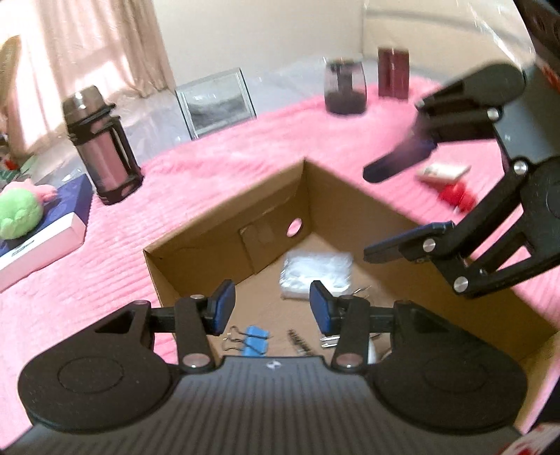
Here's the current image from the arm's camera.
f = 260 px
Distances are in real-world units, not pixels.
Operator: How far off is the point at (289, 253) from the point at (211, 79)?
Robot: About 63.7 centimeters
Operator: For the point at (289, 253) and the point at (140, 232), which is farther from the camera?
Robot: The point at (140, 232)
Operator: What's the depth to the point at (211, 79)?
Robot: About 70.1 centimeters
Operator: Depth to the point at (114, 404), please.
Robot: About 3.9 centimeters
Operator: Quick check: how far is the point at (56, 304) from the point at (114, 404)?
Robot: About 49.3 centimeters
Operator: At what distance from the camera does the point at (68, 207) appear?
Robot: About 48.3 centimeters
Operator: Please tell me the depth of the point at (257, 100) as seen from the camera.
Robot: About 87.5 centimeters
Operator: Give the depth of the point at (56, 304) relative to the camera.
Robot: About 34.3 centimeters
